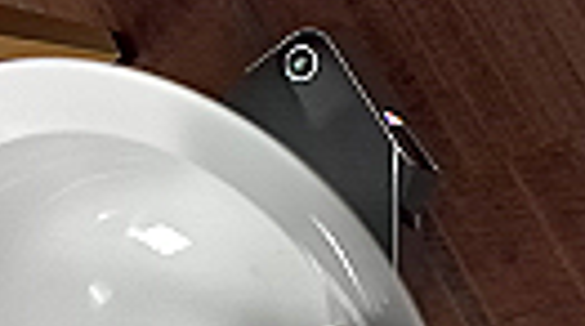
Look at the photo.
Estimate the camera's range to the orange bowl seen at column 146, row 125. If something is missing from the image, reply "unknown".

unknown

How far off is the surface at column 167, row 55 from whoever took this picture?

42.3 inches

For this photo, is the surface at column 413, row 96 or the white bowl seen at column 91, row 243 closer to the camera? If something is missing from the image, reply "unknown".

the white bowl seen at column 91, row 243

